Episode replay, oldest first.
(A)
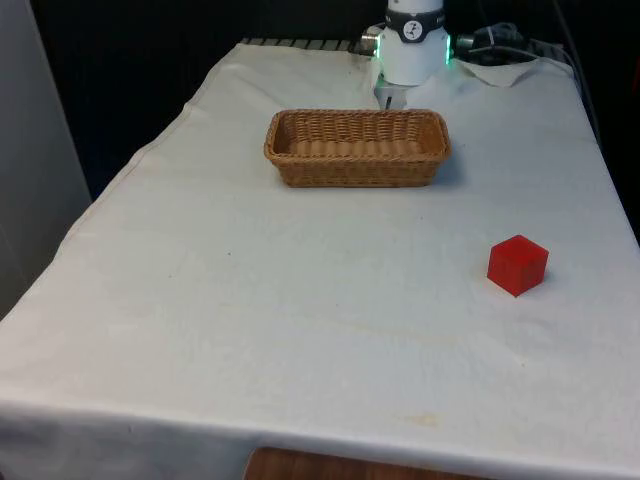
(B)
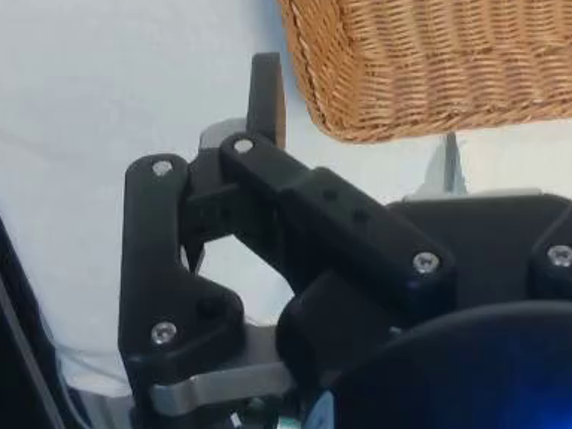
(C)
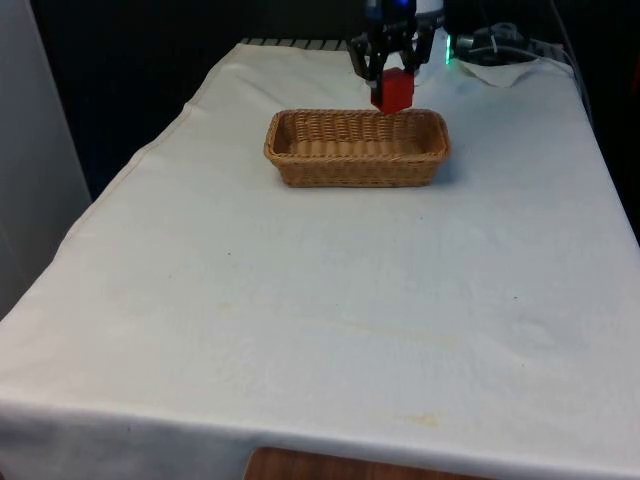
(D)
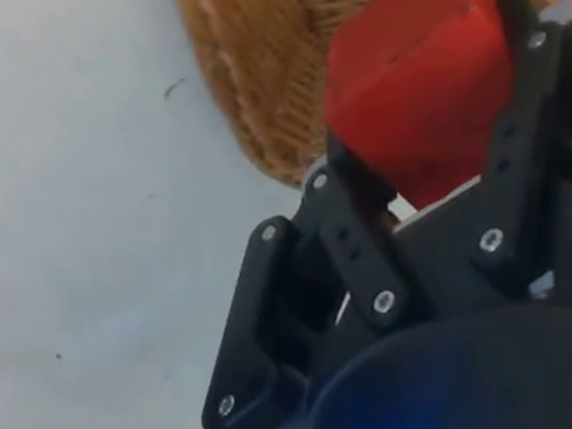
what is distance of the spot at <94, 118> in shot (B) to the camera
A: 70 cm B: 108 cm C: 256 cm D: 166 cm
A
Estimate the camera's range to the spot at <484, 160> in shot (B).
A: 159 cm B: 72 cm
B
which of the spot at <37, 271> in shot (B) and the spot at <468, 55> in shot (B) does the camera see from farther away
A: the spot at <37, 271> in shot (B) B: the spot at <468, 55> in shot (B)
A
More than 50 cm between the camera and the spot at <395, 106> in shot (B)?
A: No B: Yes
B
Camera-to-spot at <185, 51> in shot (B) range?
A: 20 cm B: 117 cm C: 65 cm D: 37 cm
C
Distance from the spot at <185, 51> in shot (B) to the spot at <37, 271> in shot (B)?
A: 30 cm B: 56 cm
A
